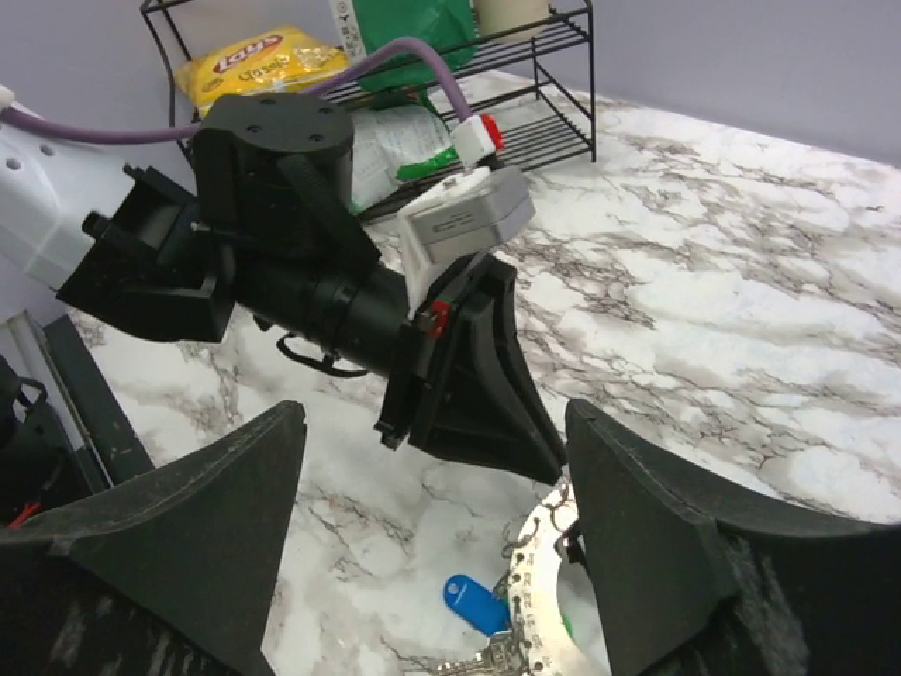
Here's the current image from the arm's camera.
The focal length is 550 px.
[INFO] the tiny blue-headed key left or right of hand: right
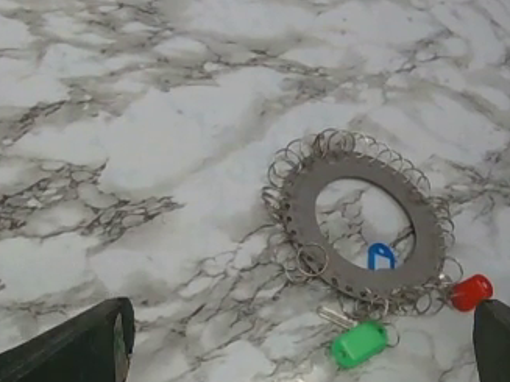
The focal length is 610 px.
[INFO] the adjacent green key left or right of hand: right
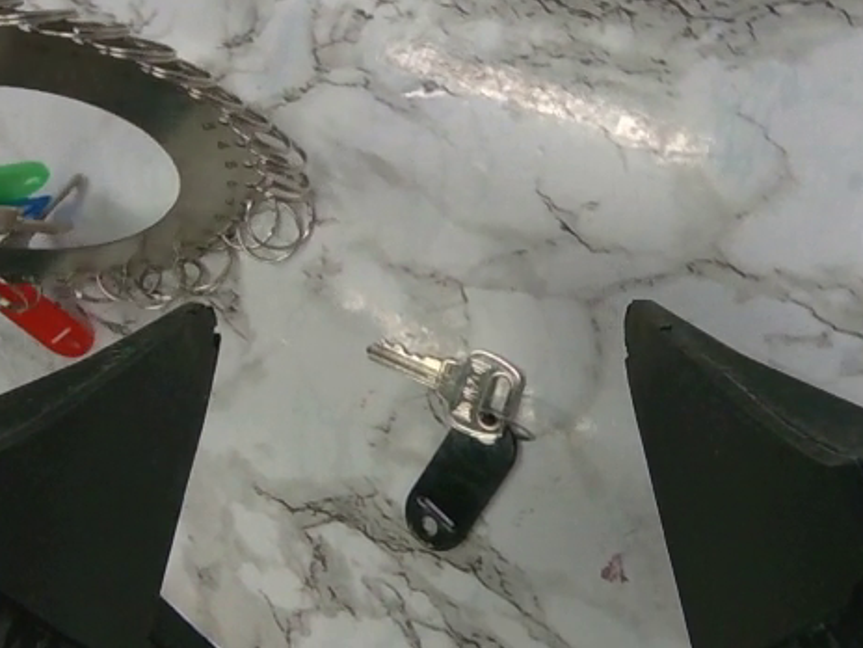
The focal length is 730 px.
[INFO] the silver key @ <480, 386> left or right of hand: right
